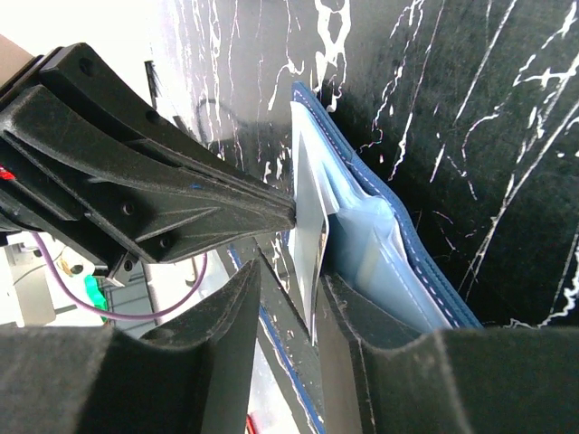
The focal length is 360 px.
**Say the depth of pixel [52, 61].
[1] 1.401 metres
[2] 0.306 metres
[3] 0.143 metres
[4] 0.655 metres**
[3]

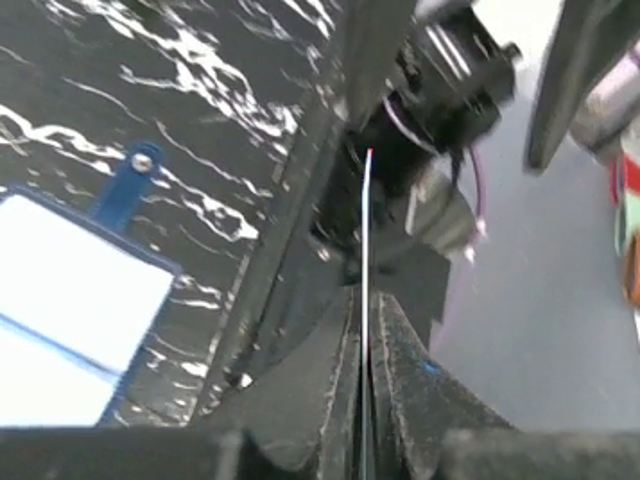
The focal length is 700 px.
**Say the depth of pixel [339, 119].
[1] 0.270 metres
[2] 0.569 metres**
[2]

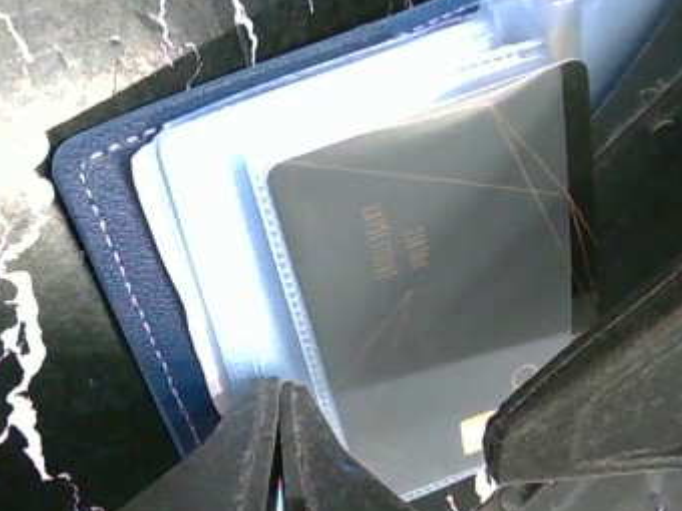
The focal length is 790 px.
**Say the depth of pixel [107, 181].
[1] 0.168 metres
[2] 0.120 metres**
[2]

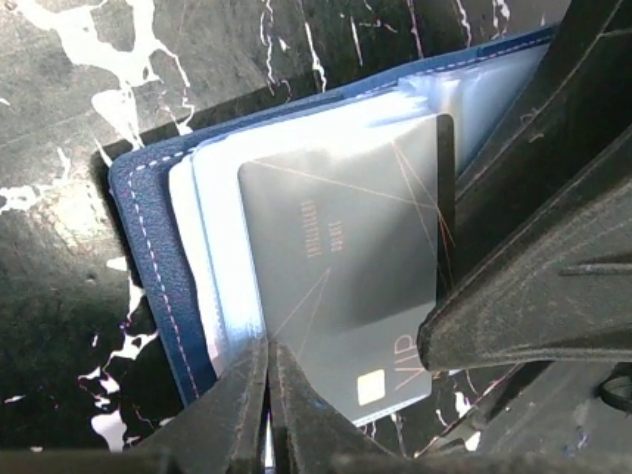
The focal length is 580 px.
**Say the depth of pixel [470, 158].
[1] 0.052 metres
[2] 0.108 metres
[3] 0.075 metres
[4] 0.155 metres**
[4]

